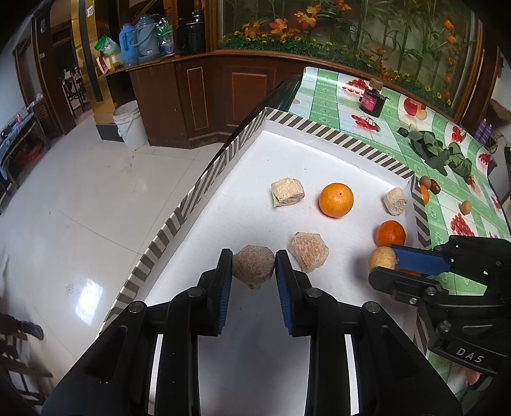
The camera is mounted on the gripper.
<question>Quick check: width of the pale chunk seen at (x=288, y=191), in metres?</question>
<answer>about 0.028 metres</answer>
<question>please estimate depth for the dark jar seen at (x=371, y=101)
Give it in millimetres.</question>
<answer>about 352 millimetres</answer>
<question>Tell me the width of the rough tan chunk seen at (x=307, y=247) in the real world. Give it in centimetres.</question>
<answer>about 2.6 centimetres</answer>
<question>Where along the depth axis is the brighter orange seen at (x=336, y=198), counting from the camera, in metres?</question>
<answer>about 0.166 metres</answer>
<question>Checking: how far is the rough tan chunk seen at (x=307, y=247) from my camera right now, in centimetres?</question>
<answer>about 14.6 centimetres</answer>
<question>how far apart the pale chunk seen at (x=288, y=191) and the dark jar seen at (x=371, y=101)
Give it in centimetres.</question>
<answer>about 38.9 centimetres</answer>
